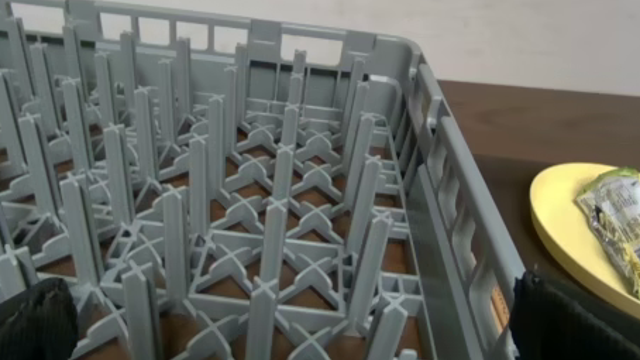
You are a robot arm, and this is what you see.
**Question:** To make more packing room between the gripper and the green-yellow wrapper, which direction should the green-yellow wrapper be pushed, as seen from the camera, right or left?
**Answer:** right

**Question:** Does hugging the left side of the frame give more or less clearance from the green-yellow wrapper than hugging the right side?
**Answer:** more

